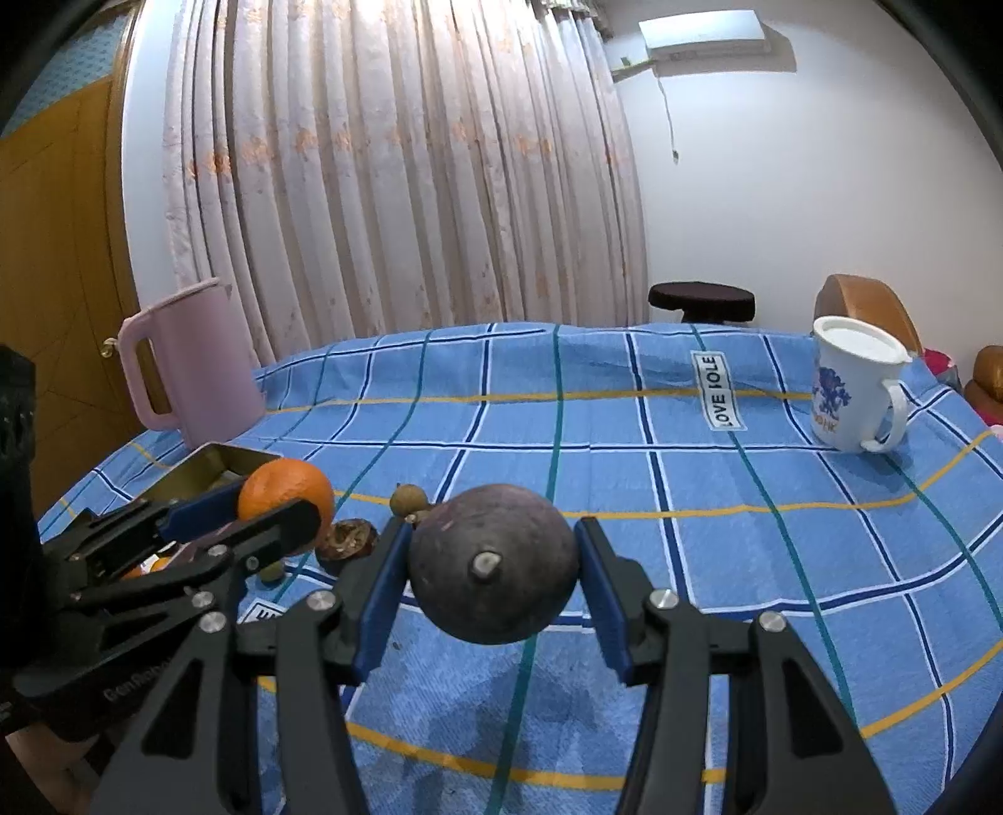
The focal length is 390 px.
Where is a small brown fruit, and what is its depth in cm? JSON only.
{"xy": [408, 500], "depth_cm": 24.7}
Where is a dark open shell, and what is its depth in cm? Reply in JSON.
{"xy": [346, 543], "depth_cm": 21.4}
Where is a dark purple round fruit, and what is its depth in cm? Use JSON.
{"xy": [496, 565], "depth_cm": 8.7}
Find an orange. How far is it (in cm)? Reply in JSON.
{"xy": [286, 486], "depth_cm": 14.5}
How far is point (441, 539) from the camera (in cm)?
9.7
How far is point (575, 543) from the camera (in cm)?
10.3
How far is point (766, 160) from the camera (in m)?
1.374
